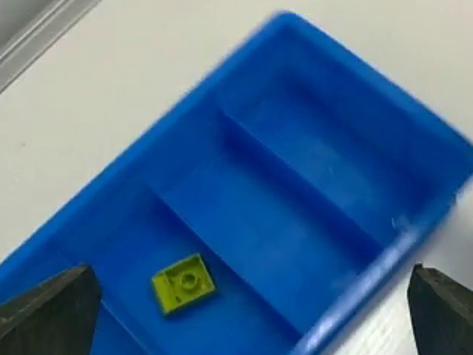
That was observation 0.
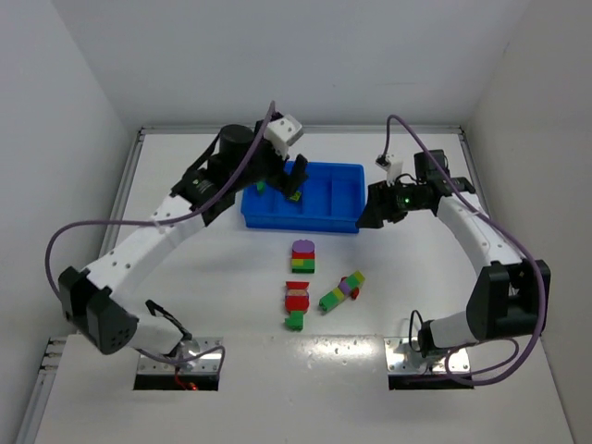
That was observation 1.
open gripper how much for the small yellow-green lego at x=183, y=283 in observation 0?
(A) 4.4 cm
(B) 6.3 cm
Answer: A
